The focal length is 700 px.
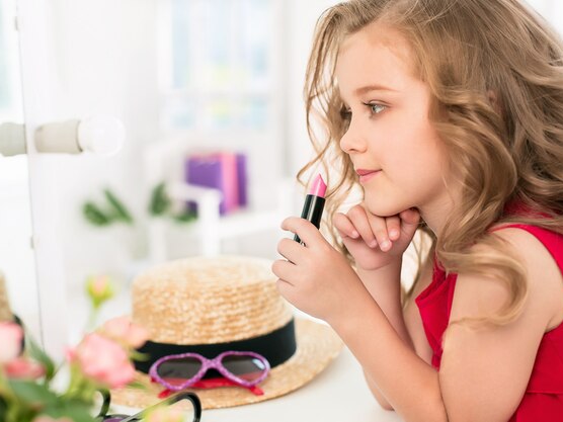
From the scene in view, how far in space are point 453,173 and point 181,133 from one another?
249 cm

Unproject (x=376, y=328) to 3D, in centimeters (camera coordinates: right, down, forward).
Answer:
(10, 12, 71)

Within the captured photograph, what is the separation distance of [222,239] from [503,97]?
91.6 inches

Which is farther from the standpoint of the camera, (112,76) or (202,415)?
(112,76)

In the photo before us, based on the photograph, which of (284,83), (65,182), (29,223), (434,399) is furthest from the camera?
(284,83)

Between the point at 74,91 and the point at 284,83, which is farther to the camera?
the point at 284,83

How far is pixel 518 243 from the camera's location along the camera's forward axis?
665 mm

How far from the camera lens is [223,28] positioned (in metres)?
3.17

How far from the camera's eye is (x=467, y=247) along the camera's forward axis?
703 millimetres

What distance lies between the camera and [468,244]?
2.31 ft

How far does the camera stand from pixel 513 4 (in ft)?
2.42

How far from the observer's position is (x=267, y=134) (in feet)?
10.3

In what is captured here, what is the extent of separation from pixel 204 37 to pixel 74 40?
0.63m

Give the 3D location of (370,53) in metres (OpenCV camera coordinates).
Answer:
(0.09, -0.16, 0.72)

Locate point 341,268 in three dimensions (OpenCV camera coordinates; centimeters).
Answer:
(6, 6, 73)

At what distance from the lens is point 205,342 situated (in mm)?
852

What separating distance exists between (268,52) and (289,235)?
1154 mm

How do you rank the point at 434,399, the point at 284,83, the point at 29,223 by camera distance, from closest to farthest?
the point at 434,399 → the point at 29,223 → the point at 284,83

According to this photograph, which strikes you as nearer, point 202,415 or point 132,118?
point 202,415

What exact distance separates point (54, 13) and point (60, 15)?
0.03 m

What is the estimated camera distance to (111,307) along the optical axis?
1.99 metres

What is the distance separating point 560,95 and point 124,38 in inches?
97.8

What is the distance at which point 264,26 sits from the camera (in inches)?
127
